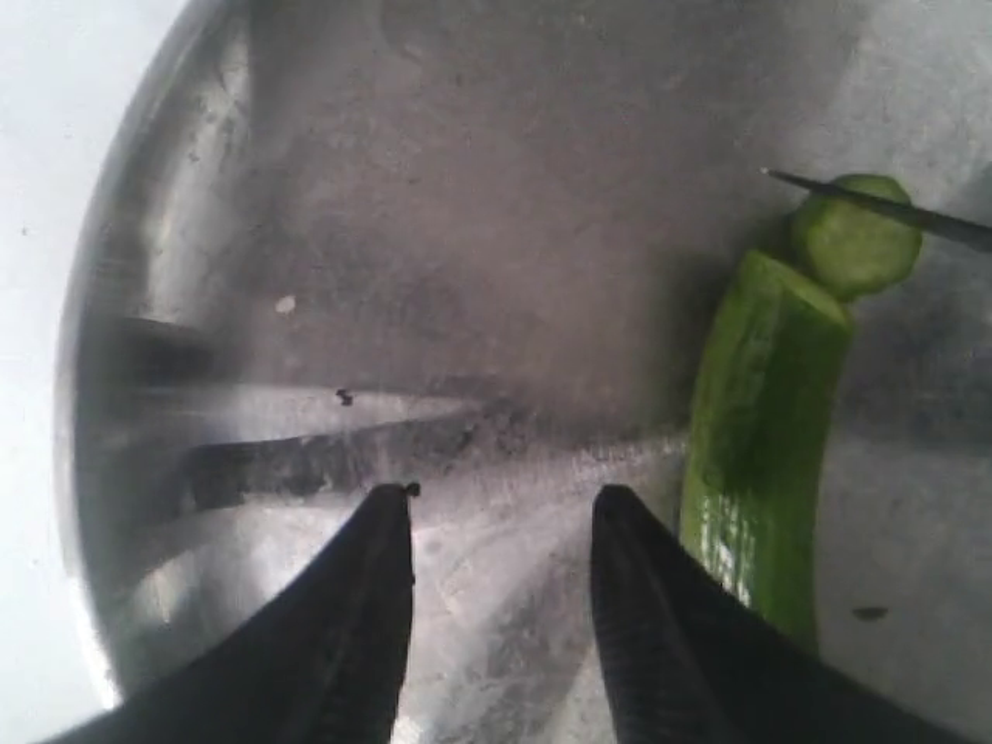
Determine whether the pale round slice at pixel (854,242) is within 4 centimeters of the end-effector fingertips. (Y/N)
N

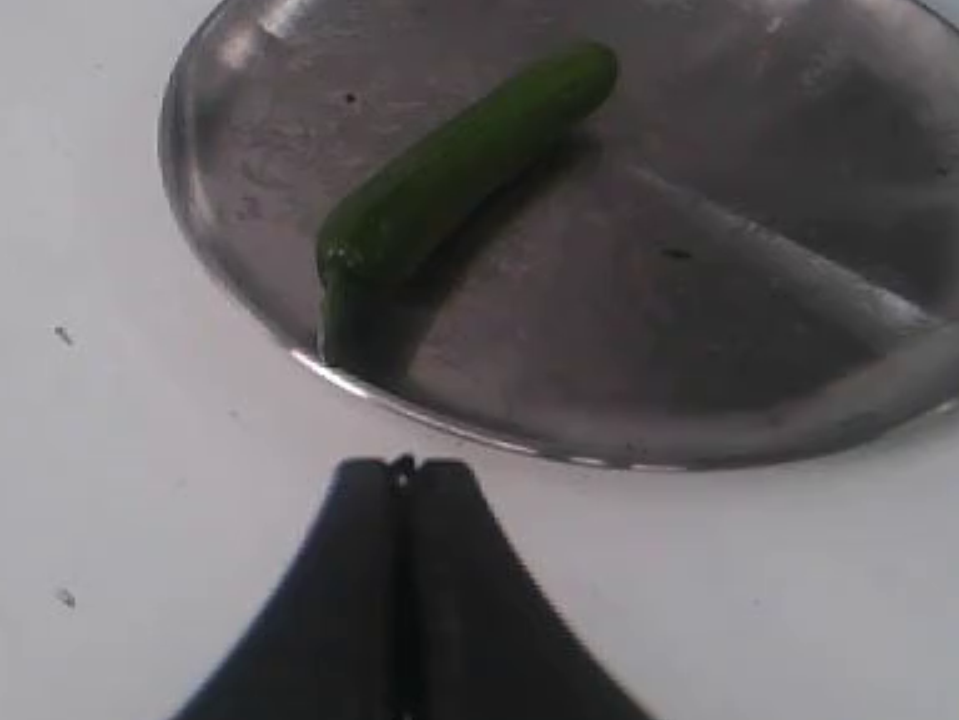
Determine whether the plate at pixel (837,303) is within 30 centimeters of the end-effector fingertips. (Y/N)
Y

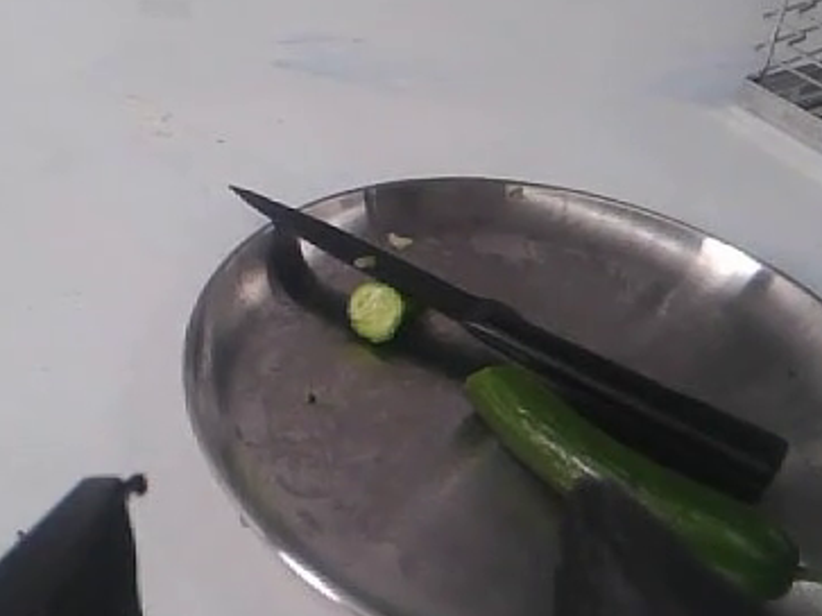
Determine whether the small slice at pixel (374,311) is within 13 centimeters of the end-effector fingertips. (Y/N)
N

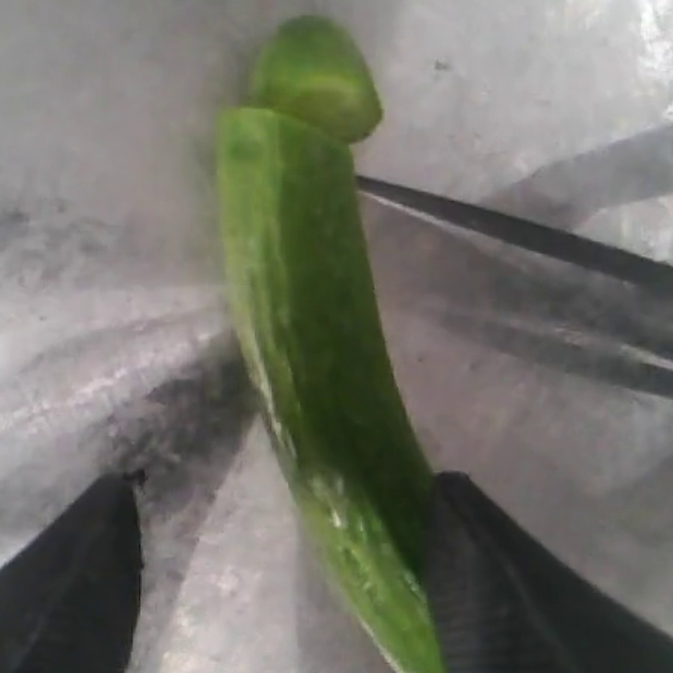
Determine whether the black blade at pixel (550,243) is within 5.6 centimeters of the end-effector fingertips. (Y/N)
N

